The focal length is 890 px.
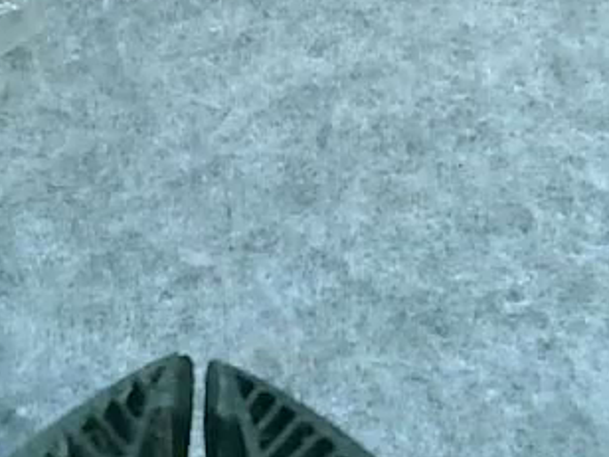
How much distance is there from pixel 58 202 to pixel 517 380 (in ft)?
0.339

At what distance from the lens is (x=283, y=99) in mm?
207

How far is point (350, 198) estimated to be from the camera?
0.639 feet

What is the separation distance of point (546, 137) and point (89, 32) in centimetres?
11.2

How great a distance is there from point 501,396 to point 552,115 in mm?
68

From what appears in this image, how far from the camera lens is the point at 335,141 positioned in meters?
0.202

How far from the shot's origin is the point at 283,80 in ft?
0.688

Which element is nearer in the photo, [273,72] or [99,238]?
[99,238]

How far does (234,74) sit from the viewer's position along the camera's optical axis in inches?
8.29

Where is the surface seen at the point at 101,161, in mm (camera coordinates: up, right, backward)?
(15, -46, -199)

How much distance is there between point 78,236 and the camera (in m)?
0.191

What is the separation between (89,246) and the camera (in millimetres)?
189

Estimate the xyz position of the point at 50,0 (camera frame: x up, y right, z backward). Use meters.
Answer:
(0.058, -0.064, -0.221)

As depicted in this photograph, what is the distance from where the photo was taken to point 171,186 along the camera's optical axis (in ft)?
0.644

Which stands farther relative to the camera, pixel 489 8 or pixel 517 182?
pixel 489 8

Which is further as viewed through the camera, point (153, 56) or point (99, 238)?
point (153, 56)

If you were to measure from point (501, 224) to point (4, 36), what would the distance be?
0.417 ft

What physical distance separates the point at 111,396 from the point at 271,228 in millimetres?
79

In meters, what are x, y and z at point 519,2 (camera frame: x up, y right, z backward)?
(0.055, 0.053, -0.221)

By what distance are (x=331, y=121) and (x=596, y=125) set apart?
59 millimetres

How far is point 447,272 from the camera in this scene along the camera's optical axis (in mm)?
187
